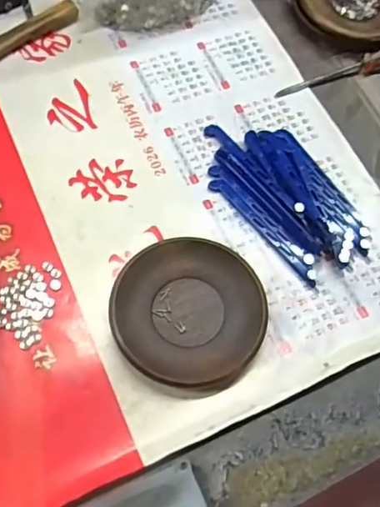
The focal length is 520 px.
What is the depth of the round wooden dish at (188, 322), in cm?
39.5
